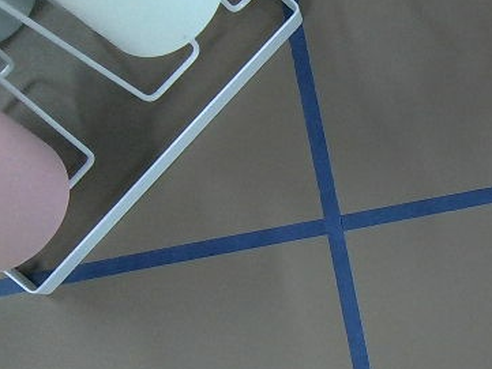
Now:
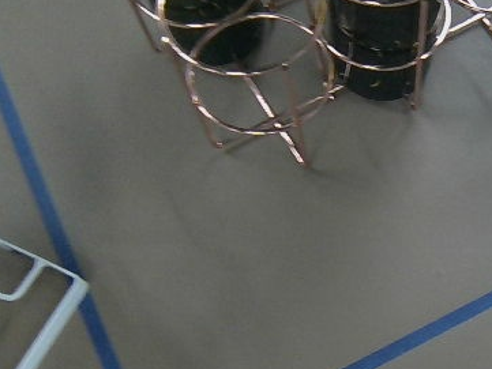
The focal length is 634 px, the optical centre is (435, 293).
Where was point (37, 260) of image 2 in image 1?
out of view
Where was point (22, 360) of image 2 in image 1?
[232, 77]
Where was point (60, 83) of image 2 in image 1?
out of view
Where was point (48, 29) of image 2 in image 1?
out of view
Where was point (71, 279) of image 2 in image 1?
[287, 9]
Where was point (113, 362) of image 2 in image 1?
[315, 107]
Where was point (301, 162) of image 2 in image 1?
out of view
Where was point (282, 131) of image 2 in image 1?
out of view
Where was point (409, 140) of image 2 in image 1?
out of view
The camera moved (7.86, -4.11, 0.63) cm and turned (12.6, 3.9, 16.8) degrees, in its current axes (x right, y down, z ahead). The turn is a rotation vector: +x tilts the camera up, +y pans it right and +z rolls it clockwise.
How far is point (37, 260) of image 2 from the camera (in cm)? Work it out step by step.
Same point in image 1: out of view, so can't triangulate
Estimated depth ≈ 38.8 cm
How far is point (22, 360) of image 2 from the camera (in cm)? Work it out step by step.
Same point in image 1: (232, 77)
Lens distortion: small
With the camera's turn undone = (232, 77) rotated by (-12.6, -3.9, -16.8) degrees = (159, 290)
Shift in x = 159 − 22 = 137 px
Pixels from centre = 159 − 435 = -276 px
Depth = (focal length × move right − pixels from centre × move ahead) ÷ shift = (634 × 7.86 − (-276) × 0.63) ÷ 137 = (4983.24 − (-173.88)) ÷ 137 = 5157.12 ÷ 137 = 37.6 cm
